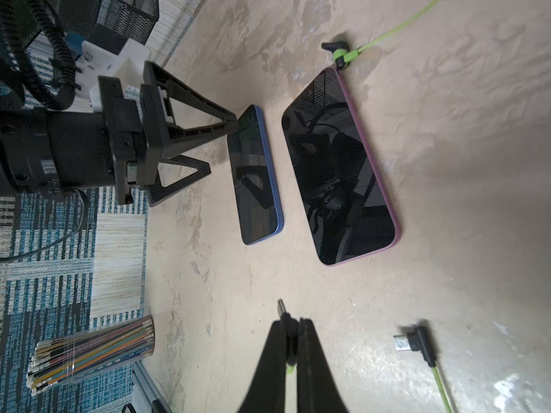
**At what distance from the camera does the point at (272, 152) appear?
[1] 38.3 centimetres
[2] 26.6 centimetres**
2

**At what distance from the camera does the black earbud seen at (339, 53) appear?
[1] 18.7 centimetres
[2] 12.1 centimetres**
1

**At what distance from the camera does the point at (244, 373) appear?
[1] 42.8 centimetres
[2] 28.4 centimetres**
2

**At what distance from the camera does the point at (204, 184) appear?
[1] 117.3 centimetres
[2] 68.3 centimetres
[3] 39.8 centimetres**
3

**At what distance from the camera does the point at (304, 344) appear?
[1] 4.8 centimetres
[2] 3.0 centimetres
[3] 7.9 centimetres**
3

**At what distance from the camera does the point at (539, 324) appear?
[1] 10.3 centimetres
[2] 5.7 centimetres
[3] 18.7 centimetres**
1

